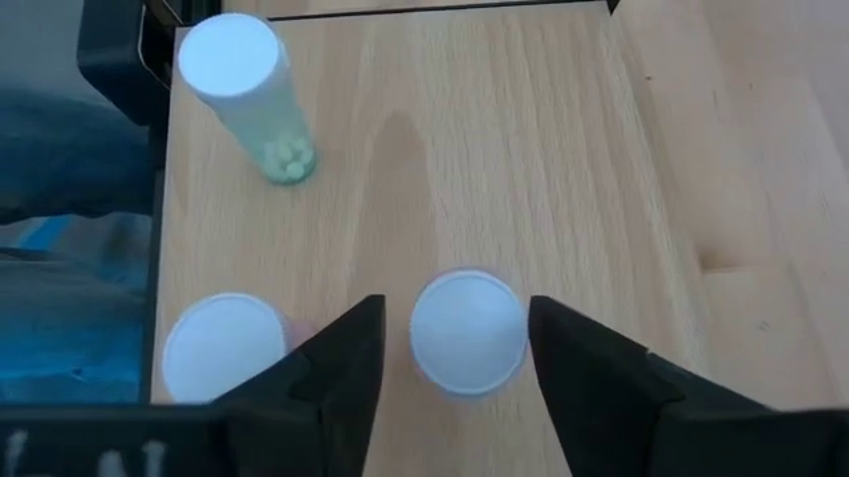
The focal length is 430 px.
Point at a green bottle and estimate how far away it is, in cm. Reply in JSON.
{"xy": [250, 90], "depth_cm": 11.0}
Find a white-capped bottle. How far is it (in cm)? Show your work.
Pixel: (467, 330)
Edges: (468, 269), (468, 395)
Apparent size = 395 - 269 = 126 px
Physical size ≈ 2.6 cm
Depth = focal length · physical size / apparent size = 430 · 2.6 / 126 = 8.9 cm
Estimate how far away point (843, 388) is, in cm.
19.7
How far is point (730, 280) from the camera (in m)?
0.210
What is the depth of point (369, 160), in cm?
17.3
